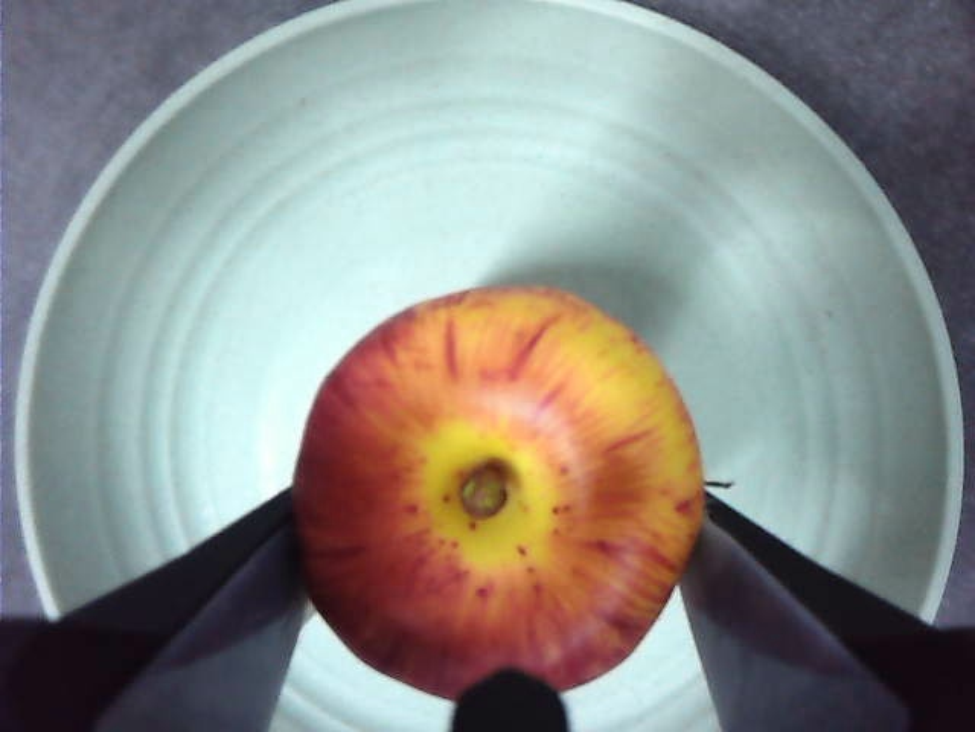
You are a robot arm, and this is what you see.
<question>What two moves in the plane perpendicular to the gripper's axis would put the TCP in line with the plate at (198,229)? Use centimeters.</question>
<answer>Left 7 centimeters, up 4 centimeters.</answer>
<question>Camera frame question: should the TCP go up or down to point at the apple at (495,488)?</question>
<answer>Up.</answer>
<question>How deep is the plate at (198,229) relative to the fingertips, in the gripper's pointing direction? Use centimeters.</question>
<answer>~4 centimeters.</answer>
